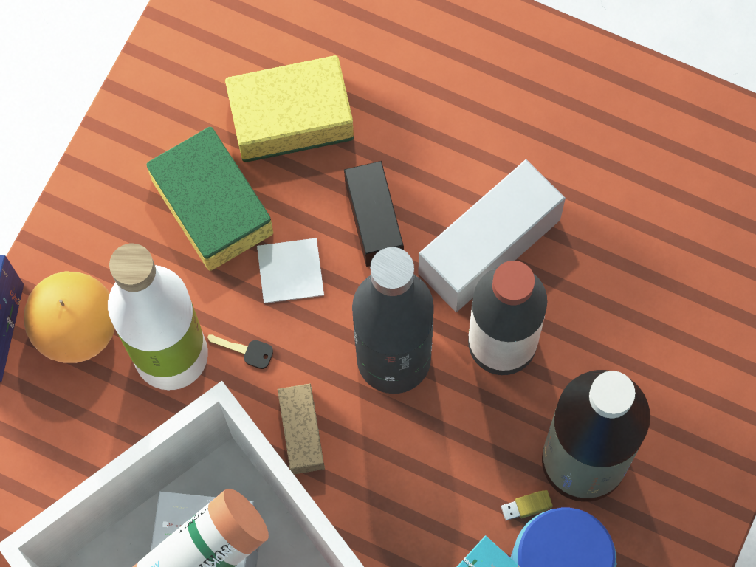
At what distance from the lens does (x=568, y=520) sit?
1.342 meters

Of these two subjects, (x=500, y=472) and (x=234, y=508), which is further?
(x=500, y=472)

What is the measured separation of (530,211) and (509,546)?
264 millimetres

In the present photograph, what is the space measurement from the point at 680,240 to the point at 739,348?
0.332ft

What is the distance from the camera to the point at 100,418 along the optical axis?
149.2 cm

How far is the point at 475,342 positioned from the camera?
1.458 m

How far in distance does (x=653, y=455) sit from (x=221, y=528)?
0.372m

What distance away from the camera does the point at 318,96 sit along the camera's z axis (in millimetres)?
1531

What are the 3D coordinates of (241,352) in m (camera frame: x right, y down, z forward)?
(-0.110, 0.056, 1.504)

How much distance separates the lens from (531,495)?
1.460 m

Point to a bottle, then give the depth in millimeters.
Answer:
(595, 435), 1306 millimeters

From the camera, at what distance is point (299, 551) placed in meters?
1.455

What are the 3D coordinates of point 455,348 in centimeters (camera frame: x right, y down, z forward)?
(6.2, 5.2, 150.6)

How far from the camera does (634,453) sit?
134.8cm

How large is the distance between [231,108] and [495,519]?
0.396 metres

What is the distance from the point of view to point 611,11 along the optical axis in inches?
92.49

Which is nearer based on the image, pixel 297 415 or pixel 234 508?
pixel 234 508

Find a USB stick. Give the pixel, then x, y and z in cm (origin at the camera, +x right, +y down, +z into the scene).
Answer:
[527, 506], at (11.7, 17.3, 145.8)
